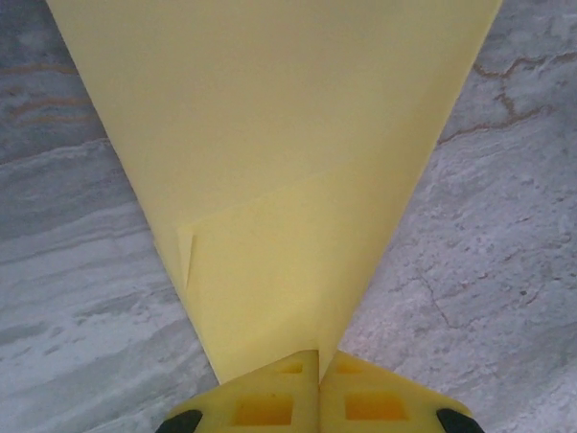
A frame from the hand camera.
to get to the yellow paper located at (288,144), which way does the gripper go and how far on each axis
Use millimeters. Count left and up and forward as positive. [7, 50, 28]
